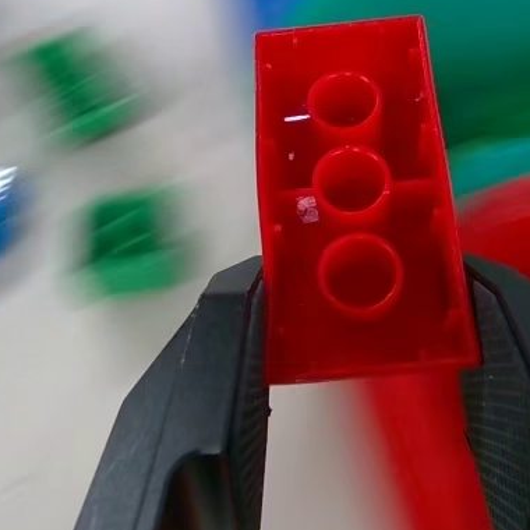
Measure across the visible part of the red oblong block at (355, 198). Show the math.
Physical size ≈ 3.0 cm
Edge pixels: (260, 207), (449, 191)
Size in pixels = √((449 - 260)² + (207 - 191)²) = 190 px
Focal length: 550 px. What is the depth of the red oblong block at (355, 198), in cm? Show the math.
Distance = focal length · physical size / size in pixels = 550 · 3.0 / 190 = 8.7 cm
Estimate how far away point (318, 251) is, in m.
0.087
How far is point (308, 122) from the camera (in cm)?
9.7
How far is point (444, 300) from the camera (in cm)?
8.3
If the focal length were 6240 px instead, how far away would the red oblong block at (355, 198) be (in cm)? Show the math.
Distance = focal length · physical size / size in pixels = 6240 · 3.0 / 190 = 98.5 cm
